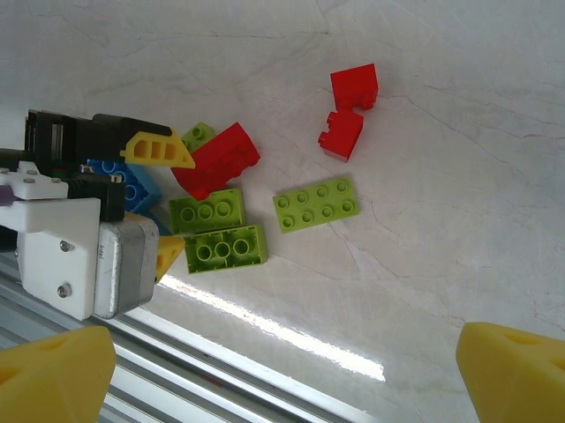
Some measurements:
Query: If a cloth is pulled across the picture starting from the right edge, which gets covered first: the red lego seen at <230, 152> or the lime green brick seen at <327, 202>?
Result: The lime green brick.
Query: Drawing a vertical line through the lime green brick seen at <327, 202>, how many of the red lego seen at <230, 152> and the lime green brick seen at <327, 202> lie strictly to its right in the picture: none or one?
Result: None.
